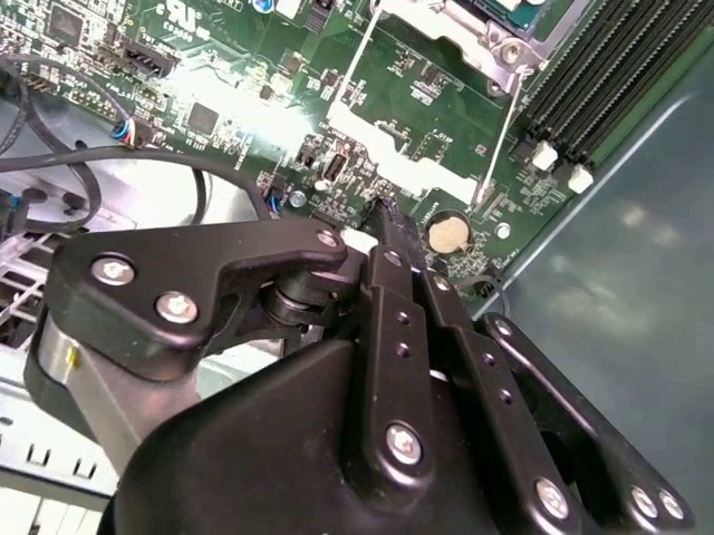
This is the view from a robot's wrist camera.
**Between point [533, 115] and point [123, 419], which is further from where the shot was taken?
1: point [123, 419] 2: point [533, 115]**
2

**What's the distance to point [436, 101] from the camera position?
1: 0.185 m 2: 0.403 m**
1

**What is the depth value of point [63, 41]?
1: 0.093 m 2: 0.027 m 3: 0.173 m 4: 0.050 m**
3

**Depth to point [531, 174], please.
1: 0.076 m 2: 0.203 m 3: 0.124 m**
2

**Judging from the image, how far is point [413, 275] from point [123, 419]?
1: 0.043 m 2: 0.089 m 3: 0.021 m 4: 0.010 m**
2

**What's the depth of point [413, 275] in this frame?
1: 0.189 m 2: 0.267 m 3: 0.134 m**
3

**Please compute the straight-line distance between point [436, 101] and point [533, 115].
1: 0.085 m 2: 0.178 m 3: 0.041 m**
3

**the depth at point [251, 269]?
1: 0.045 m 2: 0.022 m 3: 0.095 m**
3

